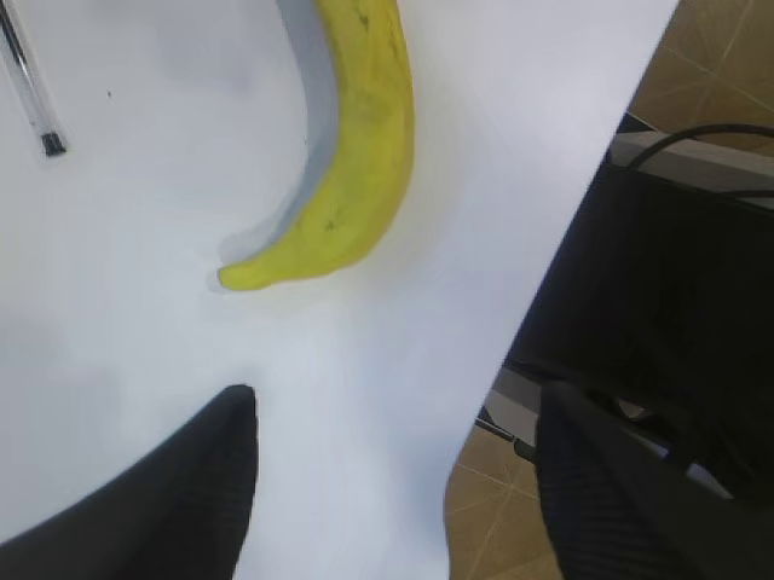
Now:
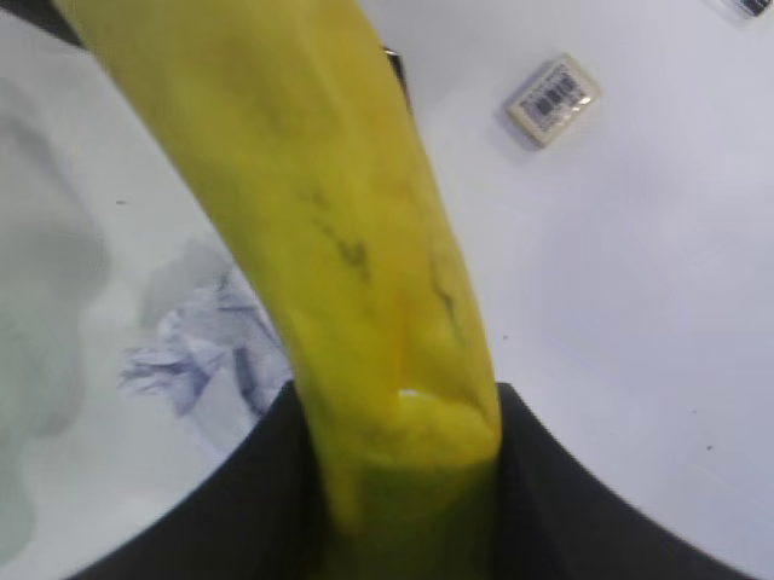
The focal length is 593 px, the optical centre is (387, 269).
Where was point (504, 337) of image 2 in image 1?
[121, 89]
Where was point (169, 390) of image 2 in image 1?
out of view
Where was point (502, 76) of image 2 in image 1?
out of view
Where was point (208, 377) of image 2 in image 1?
out of view
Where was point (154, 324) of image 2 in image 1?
out of view
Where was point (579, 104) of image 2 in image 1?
out of view
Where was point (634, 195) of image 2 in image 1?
out of view
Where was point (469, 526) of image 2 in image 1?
moved
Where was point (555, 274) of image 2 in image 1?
[158, 19]
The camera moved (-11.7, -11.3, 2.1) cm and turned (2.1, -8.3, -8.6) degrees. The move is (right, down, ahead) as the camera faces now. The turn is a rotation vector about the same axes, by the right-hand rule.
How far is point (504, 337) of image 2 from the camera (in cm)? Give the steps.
Match in image 1: (121, 89)
Lens distortion: small
Corrected for the turn = (121, 89) rotated by (-2.1, 8.3, 8.6) degrees = (246, 91)
Disparity in x = 246 - 504 = -258 px
Pixels from centre = 246 - 387 = -141 px
Depth = (focal length * move right - pixels from centre * move ahead) / disparity = (593 * (-11.7) - (-141) * 2.1) / (-258) = (-6938.1 - (-296.1)) / (-258) = -6642 / (-258) = 25.7 cm
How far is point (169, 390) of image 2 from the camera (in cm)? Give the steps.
Match in image 1: out of view, so can't triangulate
Depth by eye ~ 26.9 cm
